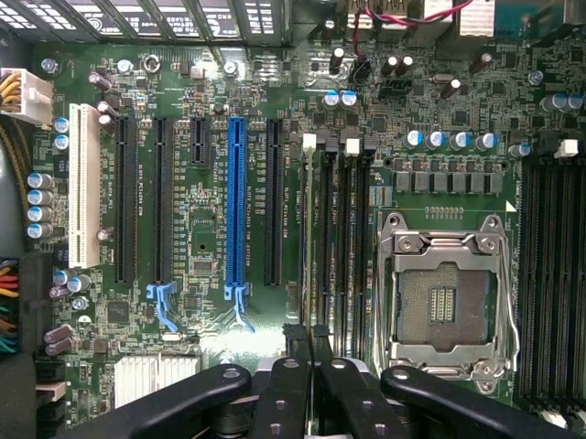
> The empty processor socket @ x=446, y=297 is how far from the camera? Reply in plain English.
The empty processor socket @ x=446, y=297 appears at a camera distance of 19.9 centimetres.
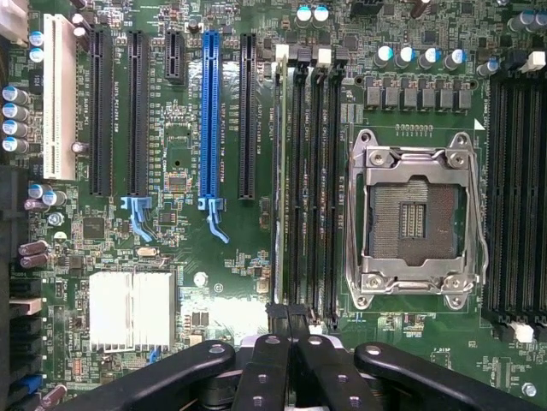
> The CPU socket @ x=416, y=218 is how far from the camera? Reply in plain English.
The CPU socket @ x=416, y=218 appears at a camera distance of 19.0 centimetres.
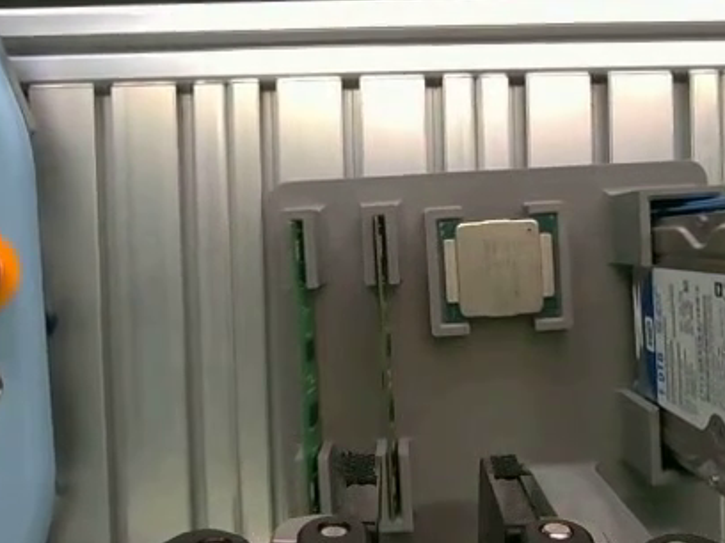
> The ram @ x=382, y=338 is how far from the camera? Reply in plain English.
The ram @ x=382, y=338 appears at a camera distance of 32.5 centimetres.
